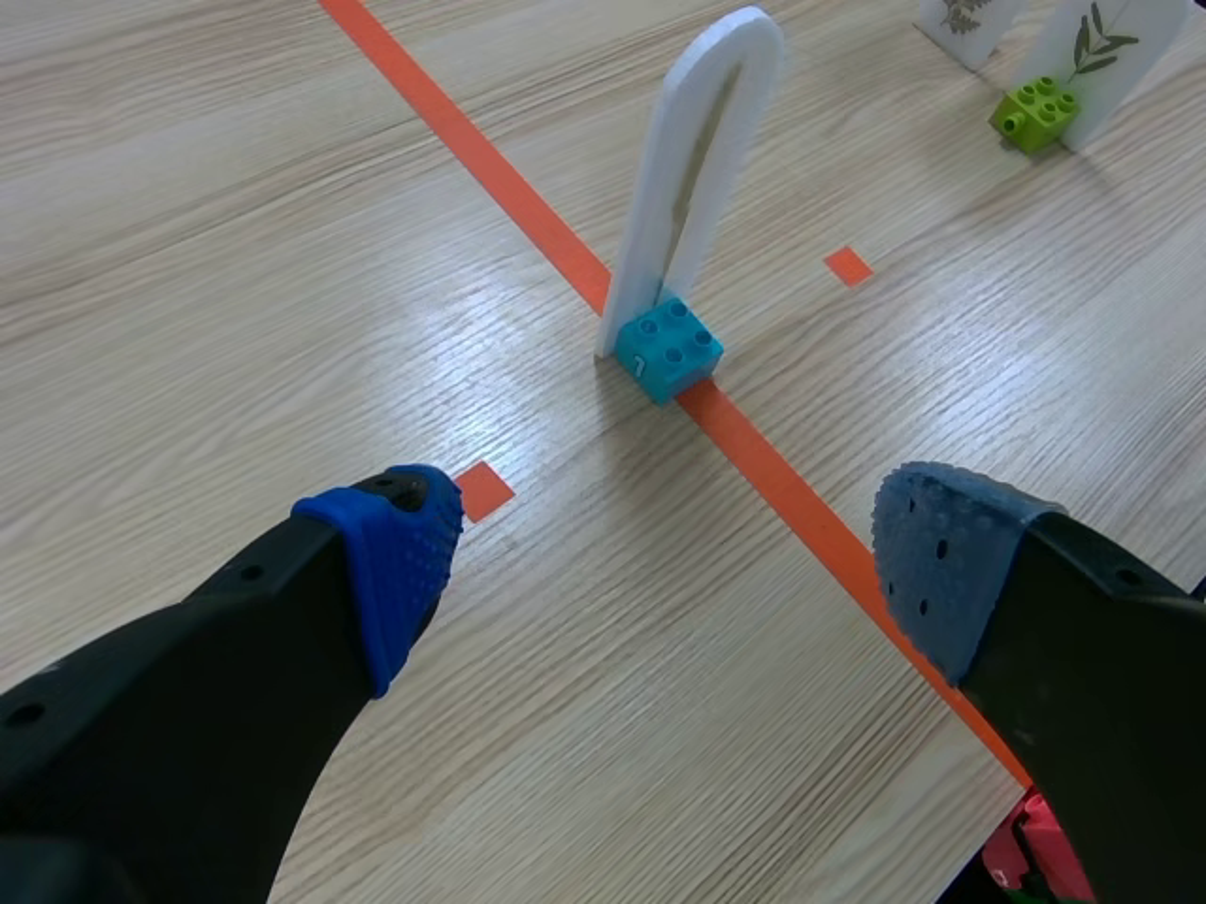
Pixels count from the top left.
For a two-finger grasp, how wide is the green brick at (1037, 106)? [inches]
The width across the green brick at (1037, 106) works out to 1.7 inches.
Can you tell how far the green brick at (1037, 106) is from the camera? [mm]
The range from the camera to the green brick at (1037, 106) is 405 millimeters.
